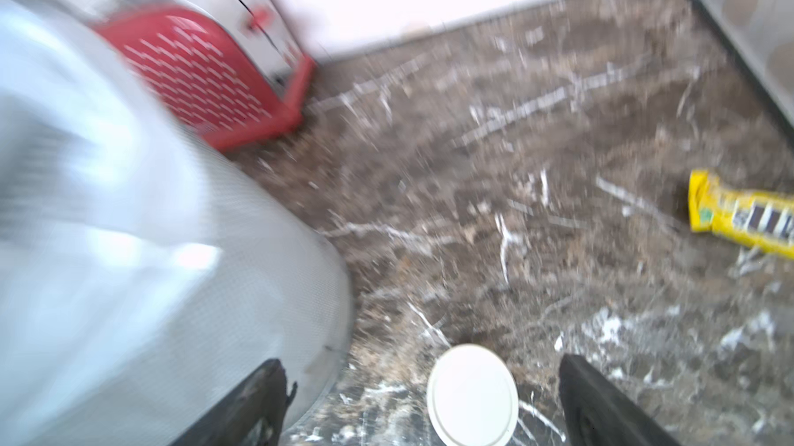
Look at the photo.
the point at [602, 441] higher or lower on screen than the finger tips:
lower
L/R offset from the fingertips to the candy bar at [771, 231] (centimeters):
right 29.6
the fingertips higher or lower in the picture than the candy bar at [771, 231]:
lower
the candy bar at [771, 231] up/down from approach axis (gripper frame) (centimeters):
down 4.4
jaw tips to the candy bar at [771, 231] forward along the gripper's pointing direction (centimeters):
15.7
